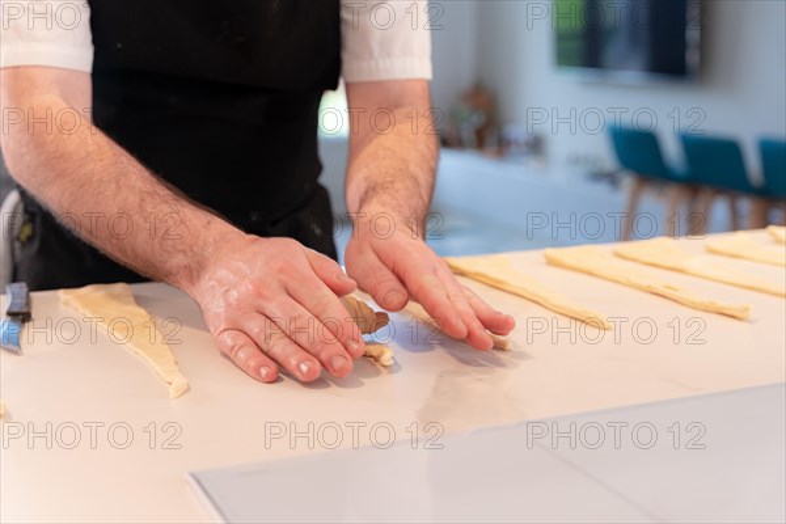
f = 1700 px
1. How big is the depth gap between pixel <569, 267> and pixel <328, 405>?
0.50 m
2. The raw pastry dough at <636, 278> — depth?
2.06 m
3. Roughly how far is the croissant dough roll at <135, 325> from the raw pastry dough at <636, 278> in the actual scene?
0.61 m
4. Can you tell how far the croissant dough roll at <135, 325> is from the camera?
1.85 m
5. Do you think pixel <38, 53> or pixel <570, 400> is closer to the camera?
pixel <570, 400>
